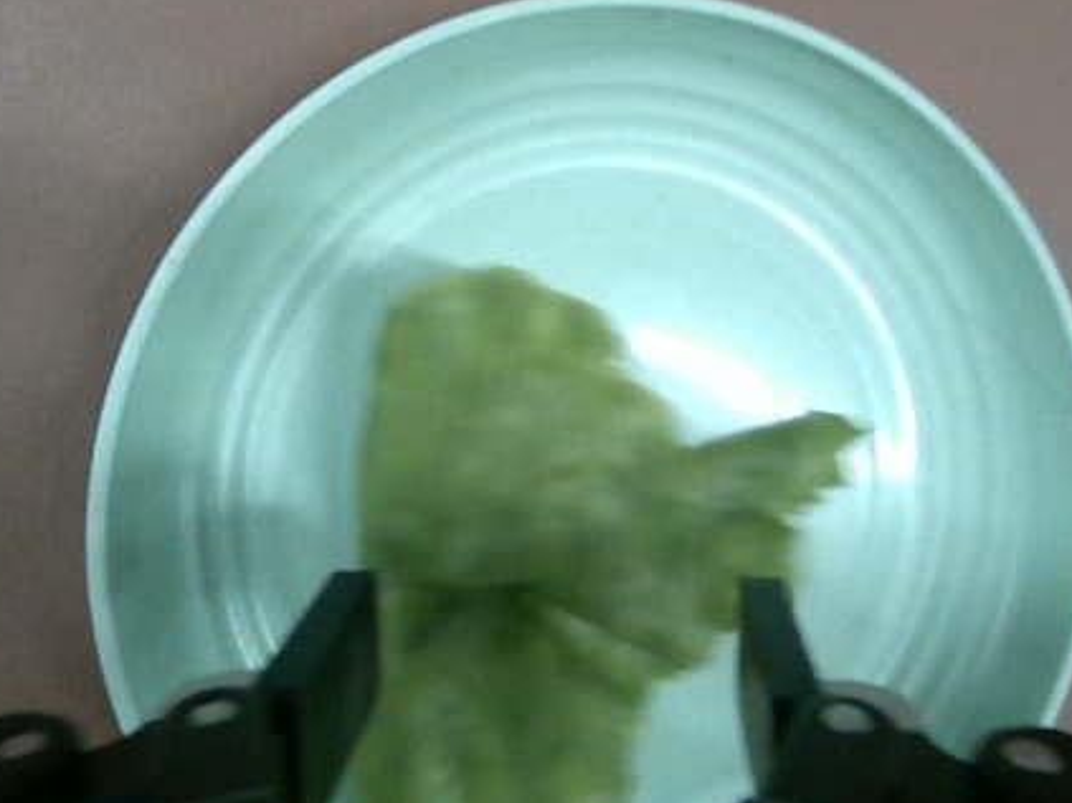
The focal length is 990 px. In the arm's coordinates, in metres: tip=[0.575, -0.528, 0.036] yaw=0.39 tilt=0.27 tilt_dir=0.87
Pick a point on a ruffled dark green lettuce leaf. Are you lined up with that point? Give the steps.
Ruffled dark green lettuce leaf: at (533, 588)
Spot straight below the gripper: (539, 615)
Offset right in the picture ≈ 0.000 m
Offset up in the picture ≈ 0.004 m
Picture right, in the arm's axes = (cos(yaw), sin(yaw)) = (cos(0.39), sin(0.39)) = (0.925, 0.380)
Picture up, in the arm's axes = (-sin(yaw), cos(yaw)) = (-0.380, 0.925)
Move = offset right * picture right + offset up * picture up = 0.000 * (0.925, 0.380) + 0.004 * (-0.380, 0.925) = (-0.002, 0.004) m
New position = tip + move = (0.575, -0.528) + (-0.002, 0.004) = (0.573, -0.524) m
Distance to move = sqrt((-0.002)^2 + 0.004^2) = 0.004 m
Lined up (within 0.02 m)? 0.004 < 0.02, so yes
